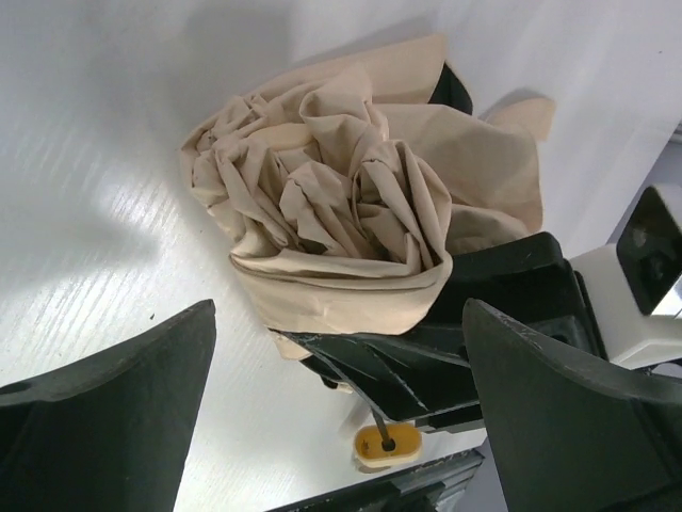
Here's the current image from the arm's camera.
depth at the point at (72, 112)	12.3 centimetres.
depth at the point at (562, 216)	49.6 centimetres.
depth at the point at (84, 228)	13.9 centimetres.
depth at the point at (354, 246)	13.3 centimetres.
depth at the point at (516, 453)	10.2 centimetres.
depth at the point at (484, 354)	12.5 centimetres.
